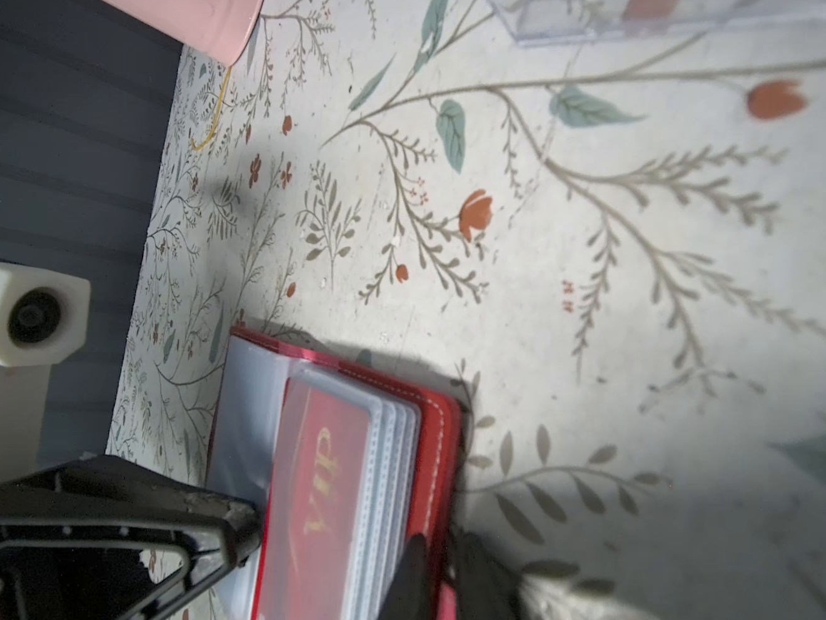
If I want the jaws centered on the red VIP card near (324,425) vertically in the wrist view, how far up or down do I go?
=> 1.6 centimetres up
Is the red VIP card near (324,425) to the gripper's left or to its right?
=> left
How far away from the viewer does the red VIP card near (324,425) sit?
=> 11.0 centimetres
